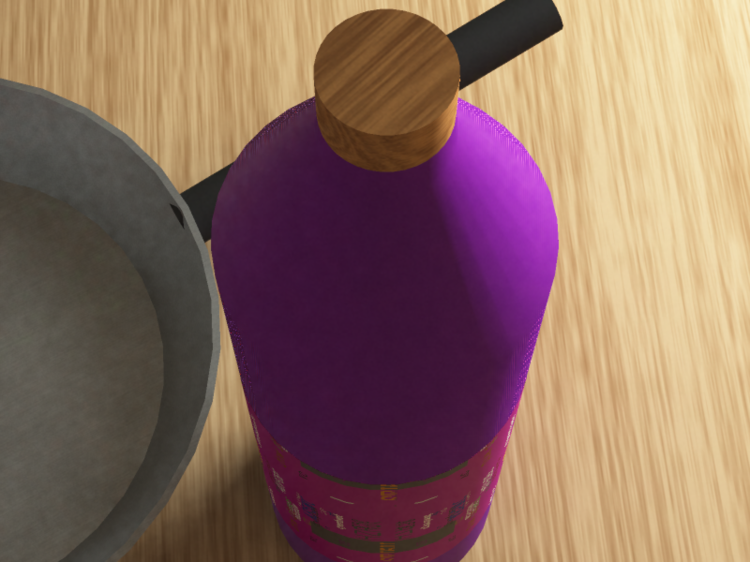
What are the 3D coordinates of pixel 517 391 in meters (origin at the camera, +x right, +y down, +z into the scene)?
(0.040, 0.031, 0.418)

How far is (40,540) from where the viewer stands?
576 millimetres

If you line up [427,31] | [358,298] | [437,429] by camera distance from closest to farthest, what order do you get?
1. [427,31]
2. [358,298]
3. [437,429]

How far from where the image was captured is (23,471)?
0.587 m

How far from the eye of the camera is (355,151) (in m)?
0.307

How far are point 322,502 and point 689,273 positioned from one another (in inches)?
9.08

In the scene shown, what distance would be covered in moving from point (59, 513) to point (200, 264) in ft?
0.367

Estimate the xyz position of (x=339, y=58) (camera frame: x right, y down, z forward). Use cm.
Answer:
(-0.7, -4.6, 30.5)

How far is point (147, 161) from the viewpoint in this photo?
0.595 m

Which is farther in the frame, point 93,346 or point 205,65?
point 205,65

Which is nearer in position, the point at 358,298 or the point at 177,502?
the point at 358,298

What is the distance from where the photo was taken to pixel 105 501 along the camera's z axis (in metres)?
0.582

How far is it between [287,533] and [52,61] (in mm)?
247

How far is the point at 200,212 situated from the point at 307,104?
0.799ft

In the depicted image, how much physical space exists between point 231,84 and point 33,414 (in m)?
0.172

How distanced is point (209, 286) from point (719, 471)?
21.5cm

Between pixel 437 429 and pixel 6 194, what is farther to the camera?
pixel 6 194

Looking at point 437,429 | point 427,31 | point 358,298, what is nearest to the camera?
point 427,31

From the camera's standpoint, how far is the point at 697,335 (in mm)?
614

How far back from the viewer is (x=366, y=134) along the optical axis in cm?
29.9

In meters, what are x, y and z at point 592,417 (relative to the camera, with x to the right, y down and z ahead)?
(0.088, 0.055, 0.600)

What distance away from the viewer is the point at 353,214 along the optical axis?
32.5cm

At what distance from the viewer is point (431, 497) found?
45.3 cm
